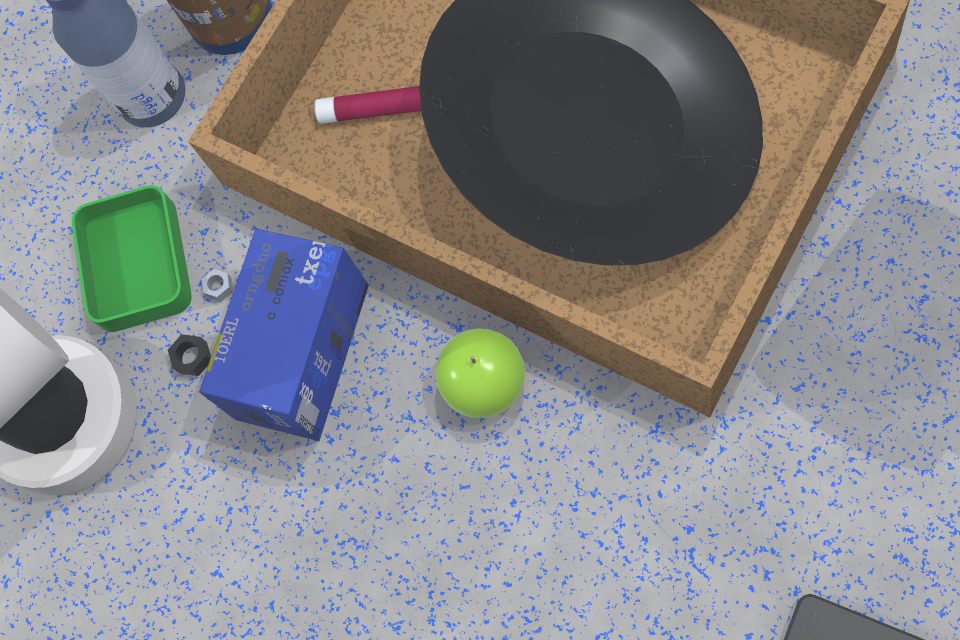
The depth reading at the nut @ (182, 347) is 981mm.
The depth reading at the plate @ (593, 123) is 960mm.
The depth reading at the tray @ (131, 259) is 1014mm.
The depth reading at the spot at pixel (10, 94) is 1078mm.
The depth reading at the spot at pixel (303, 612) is 916mm.
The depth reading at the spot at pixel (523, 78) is 963mm.
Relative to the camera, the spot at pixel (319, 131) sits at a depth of 1024mm.
